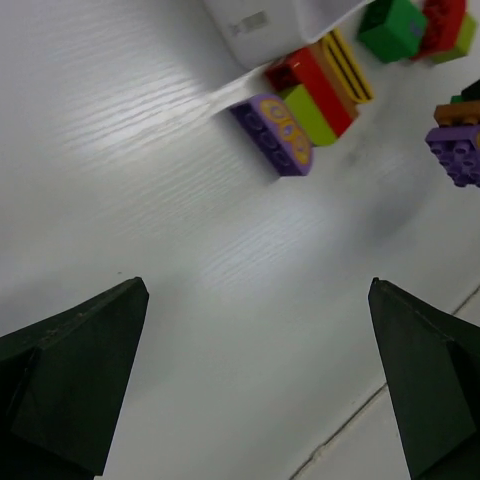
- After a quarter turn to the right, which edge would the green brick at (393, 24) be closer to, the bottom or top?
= bottom
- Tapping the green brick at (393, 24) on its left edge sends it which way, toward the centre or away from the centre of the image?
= away from the centre
